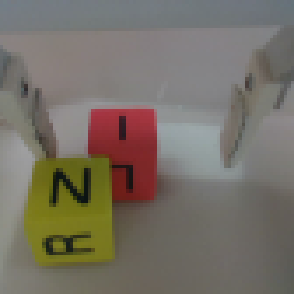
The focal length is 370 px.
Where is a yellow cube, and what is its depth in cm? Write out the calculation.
Pixel: (68, 215)
Edge pixels: (70, 159), (70, 260)
Size in the image = 260 − 159 = 101 px
Physical size ≈ 4.3 cm
Distance = focal length × physical size ÷ size in the image = 370 × 4.3 ÷ 101 = 15.8 cm
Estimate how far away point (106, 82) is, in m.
0.248
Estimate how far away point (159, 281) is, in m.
0.161
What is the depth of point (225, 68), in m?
0.241
